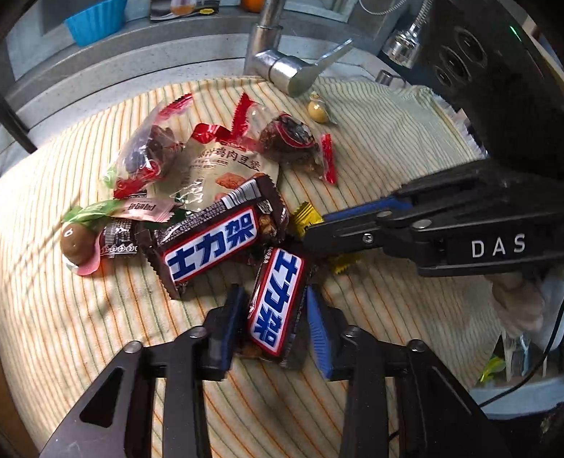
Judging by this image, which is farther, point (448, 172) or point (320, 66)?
point (320, 66)

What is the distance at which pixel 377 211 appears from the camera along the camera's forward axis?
9.8 cm

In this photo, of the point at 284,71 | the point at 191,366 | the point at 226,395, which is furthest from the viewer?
the point at 284,71

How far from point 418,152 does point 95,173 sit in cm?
34.0

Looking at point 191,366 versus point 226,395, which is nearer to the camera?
point 191,366

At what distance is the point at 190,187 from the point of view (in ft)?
0.428

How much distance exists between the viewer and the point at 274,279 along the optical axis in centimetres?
11.3

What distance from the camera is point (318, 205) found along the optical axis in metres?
0.158

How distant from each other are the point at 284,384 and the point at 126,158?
0.525 ft

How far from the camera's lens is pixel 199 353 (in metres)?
0.067

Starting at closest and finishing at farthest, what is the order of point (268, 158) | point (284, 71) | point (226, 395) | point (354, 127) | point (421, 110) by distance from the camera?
point (226, 395), point (268, 158), point (284, 71), point (354, 127), point (421, 110)

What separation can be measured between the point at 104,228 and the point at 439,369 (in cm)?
17.6

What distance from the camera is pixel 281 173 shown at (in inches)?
6.31

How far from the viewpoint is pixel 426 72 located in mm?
310

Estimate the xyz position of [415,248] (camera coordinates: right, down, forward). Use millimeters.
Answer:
(44, 6, 64)

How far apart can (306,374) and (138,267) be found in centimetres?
11.7

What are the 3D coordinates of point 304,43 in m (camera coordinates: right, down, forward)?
(0.046, -0.359, 0.318)

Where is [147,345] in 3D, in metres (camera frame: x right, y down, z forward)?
(-0.075, 0.065, 0.095)

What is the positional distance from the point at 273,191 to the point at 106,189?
0.122 metres

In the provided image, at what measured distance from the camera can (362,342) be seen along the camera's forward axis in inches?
2.74

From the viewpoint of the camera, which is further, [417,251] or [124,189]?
[124,189]

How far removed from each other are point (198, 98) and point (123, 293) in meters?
0.187

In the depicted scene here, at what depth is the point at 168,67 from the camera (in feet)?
0.822
